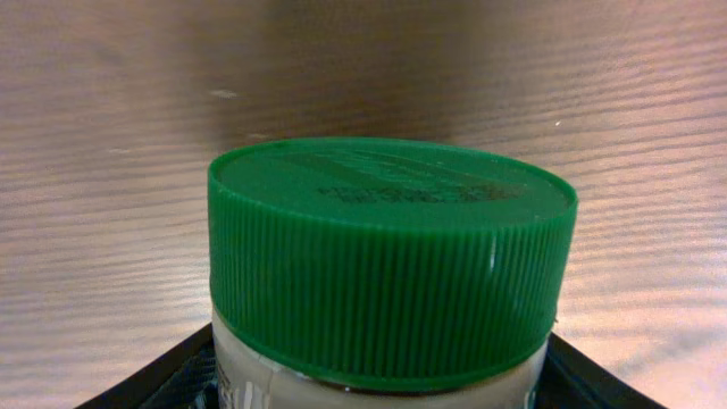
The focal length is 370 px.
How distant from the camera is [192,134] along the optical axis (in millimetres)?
129

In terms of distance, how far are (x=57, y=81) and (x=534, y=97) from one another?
0.532ft

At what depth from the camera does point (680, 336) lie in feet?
0.528

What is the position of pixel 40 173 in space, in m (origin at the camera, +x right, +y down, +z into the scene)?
(-0.118, -0.012, 0.132)

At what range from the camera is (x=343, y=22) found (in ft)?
0.388

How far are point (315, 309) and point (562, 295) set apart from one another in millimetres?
134

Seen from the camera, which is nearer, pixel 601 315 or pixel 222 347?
pixel 222 347

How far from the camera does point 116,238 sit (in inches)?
5.54

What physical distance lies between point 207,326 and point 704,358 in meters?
0.210

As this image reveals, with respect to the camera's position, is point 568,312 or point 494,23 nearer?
point 494,23

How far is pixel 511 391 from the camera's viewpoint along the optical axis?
6.5 cm

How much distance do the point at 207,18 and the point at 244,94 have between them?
25 millimetres

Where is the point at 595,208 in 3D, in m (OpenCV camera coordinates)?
(0.088, 0.001, 0.141)

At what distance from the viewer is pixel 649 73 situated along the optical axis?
0.125 meters

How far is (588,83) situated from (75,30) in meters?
0.171

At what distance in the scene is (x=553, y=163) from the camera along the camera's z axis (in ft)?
0.442

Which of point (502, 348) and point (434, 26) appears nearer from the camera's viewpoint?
point (502, 348)

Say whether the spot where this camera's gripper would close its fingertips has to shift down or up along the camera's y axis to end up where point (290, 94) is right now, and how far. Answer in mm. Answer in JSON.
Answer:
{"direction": "up", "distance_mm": 71}

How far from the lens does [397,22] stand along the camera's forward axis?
119mm

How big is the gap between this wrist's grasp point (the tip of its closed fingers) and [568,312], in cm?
10.6

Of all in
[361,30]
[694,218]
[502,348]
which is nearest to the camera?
[502,348]

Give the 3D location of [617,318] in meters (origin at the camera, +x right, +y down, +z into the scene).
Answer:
(0.108, 0.049, 0.157)

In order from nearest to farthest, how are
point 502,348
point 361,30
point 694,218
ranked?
point 502,348
point 361,30
point 694,218

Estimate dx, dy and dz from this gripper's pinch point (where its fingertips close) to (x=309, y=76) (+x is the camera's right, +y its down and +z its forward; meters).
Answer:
(-0.018, -0.077, 0.028)

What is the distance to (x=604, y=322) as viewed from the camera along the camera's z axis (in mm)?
157

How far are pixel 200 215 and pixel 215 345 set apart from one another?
0.252 feet

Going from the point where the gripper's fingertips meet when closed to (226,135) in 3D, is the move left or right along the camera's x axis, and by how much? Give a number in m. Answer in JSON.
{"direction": "left", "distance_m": 0.048}
